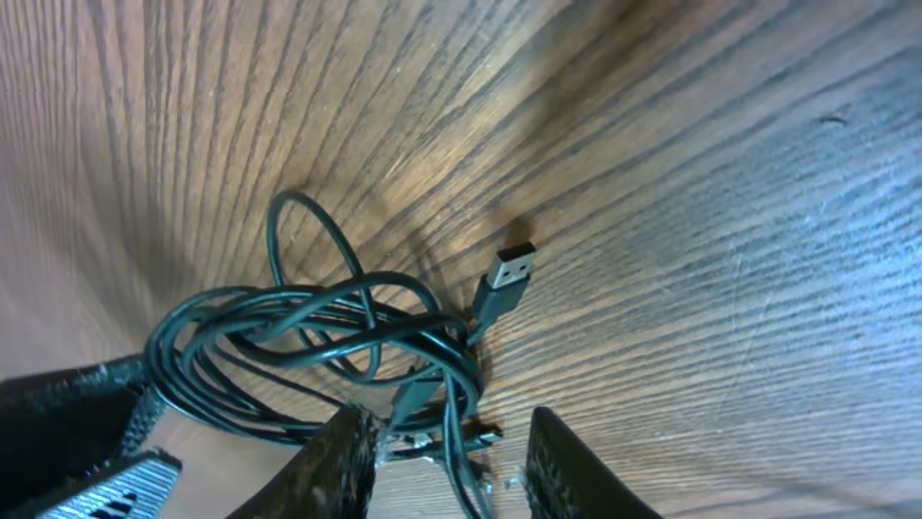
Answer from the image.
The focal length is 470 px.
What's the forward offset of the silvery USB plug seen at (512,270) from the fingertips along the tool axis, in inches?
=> The silvery USB plug seen at (512,270) is 2.1 in ahead.
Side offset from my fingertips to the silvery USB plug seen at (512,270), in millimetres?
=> Roughly 16 mm right.
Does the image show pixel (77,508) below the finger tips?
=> Yes.
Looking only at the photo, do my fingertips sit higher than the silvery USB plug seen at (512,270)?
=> No.
